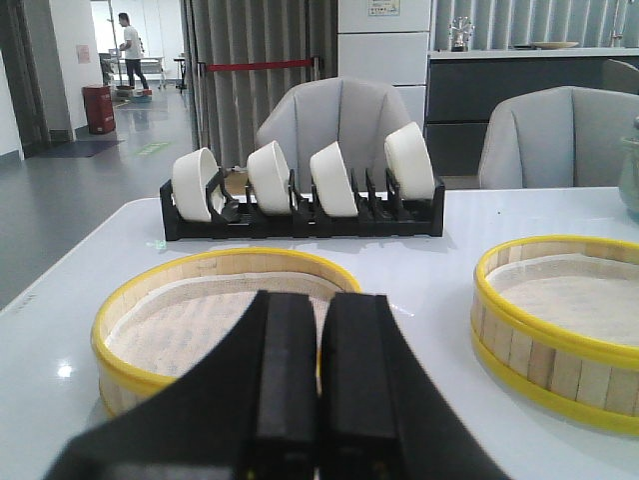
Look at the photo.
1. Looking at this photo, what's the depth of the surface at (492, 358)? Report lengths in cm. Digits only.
41.2
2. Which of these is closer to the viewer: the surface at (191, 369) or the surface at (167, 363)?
surface at (191, 369)
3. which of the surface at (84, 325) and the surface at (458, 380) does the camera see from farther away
surface at (84, 325)
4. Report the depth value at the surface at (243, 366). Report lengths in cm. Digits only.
8.4
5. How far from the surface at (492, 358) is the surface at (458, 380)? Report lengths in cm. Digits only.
3.4
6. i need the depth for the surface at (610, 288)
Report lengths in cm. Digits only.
49.2
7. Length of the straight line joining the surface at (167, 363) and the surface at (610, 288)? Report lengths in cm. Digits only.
42.6
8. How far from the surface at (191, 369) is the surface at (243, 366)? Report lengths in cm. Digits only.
0.9
